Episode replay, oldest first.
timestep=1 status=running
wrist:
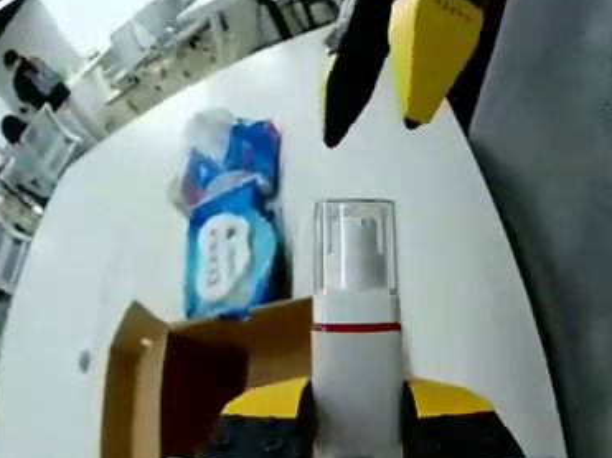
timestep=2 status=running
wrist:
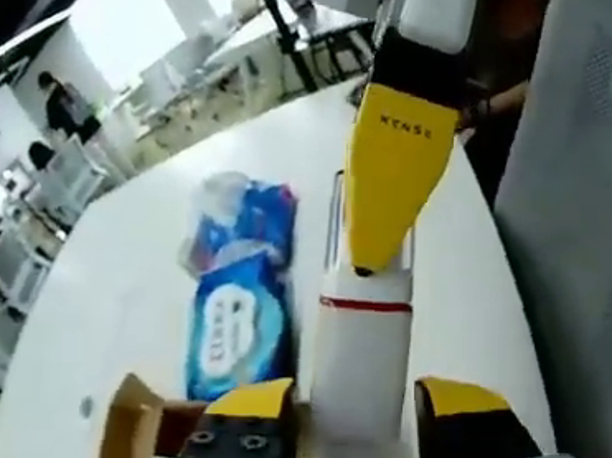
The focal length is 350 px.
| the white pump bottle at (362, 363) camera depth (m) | 0.10 |
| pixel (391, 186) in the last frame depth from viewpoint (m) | 0.09 |
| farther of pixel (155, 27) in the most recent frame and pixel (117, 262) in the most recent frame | pixel (155, 27) in the most recent frame |
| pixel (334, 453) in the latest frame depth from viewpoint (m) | 0.09 |
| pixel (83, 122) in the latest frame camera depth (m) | 2.83 |
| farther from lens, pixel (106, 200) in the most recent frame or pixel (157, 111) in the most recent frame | pixel (157, 111) in the most recent frame |
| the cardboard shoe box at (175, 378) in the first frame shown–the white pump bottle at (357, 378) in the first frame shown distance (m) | 0.23 |
